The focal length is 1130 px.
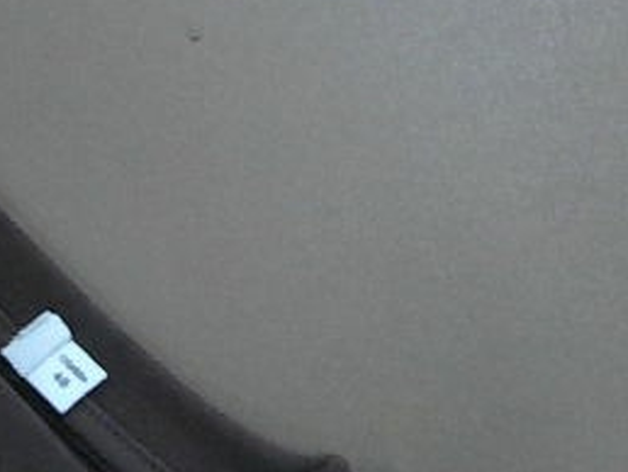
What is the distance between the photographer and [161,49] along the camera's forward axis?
246mm

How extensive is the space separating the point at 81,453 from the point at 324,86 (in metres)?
0.092

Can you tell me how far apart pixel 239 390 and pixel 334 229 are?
0.038m

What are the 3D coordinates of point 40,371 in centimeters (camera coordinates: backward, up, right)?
(-22.2, -2.7, -5.5)

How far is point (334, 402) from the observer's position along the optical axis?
0.220 metres

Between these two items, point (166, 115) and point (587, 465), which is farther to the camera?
point (166, 115)

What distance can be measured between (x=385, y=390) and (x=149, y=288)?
0.052 metres

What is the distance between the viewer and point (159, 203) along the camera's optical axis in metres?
0.235

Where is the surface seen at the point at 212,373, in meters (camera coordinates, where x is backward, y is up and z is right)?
(-0.224, -0.027, -0.020)

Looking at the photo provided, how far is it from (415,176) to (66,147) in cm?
7.5

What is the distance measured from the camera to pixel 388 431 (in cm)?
21.8

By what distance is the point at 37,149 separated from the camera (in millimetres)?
240

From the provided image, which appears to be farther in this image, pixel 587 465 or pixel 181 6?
pixel 181 6

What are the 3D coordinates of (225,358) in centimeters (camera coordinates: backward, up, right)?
(-22.4, -2.5, -1.8)

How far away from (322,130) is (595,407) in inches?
3.04

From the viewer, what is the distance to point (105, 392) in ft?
0.727

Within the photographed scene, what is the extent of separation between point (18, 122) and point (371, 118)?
77 millimetres

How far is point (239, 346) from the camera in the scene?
0.225m

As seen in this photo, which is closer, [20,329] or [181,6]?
[20,329]

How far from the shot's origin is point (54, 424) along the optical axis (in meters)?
0.220

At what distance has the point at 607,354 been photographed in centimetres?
22.1
